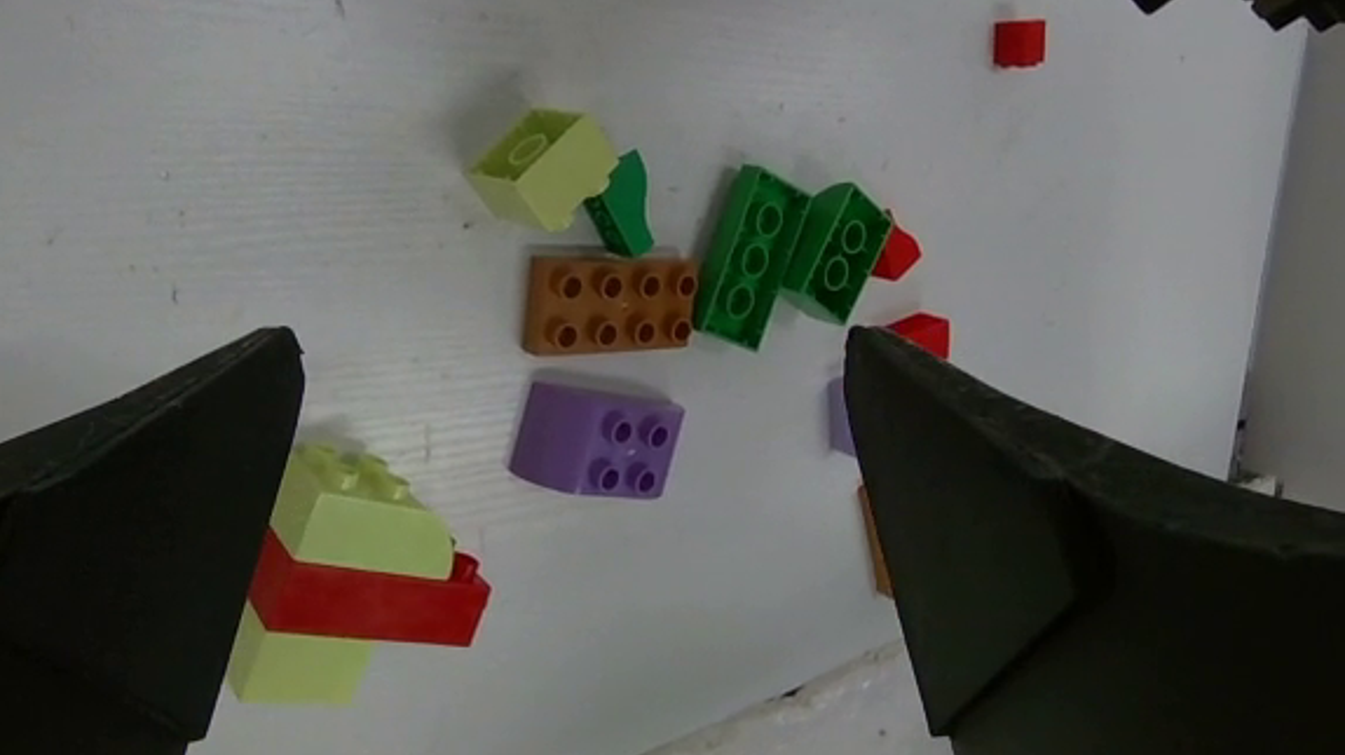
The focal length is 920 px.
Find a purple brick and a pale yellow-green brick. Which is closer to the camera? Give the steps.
Purple brick: pixel (586, 444), depth ≈ 30.0 cm
Pale yellow-green brick: pixel (343, 514), depth ≈ 24.0 cm
Compare the depths: 24.0 < 30.0
Closer: pale yellow-green brick
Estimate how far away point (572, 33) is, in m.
0.293
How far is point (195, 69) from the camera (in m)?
0.232
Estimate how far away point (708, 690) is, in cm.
38.1
